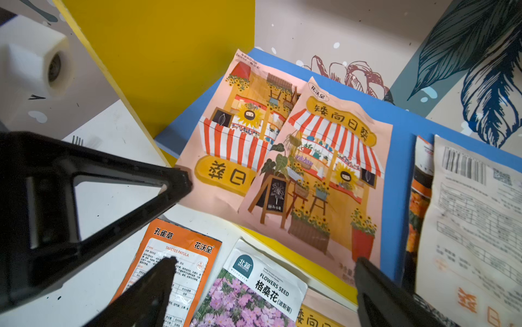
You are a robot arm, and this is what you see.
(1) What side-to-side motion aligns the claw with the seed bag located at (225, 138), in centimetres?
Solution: 3.2 cm to the left
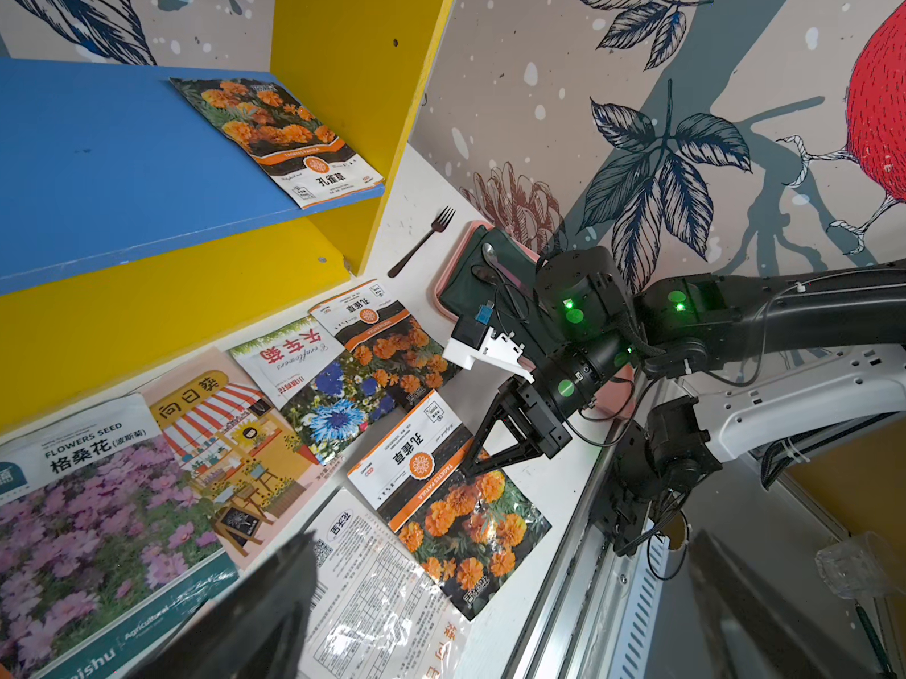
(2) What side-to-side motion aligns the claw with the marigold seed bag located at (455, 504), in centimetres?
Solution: 5.0 cm to the left
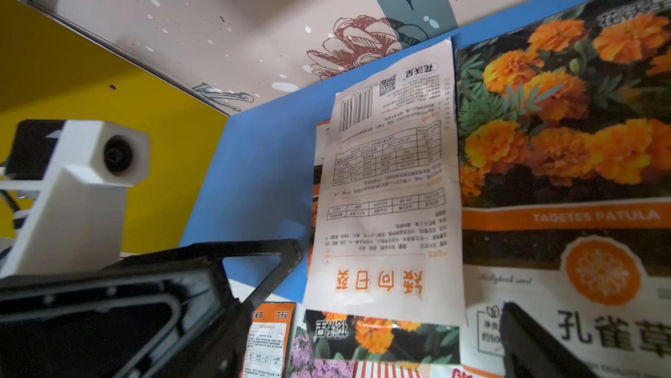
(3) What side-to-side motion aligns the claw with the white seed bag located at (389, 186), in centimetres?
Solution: 1.1 cm to the right
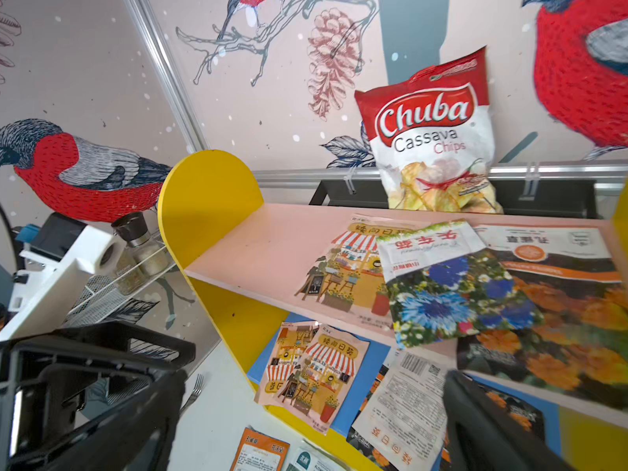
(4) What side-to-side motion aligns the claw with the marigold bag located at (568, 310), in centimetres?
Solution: 19.6 cm to the right
